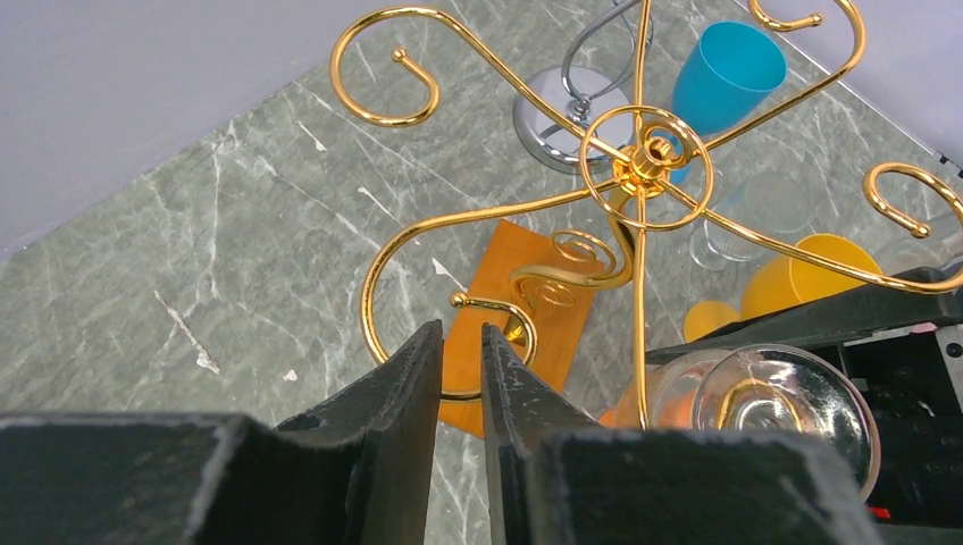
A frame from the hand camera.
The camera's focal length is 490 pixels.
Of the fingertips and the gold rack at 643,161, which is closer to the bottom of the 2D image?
the fingertips
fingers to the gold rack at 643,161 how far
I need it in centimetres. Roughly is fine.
11
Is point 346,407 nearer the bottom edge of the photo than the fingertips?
yes
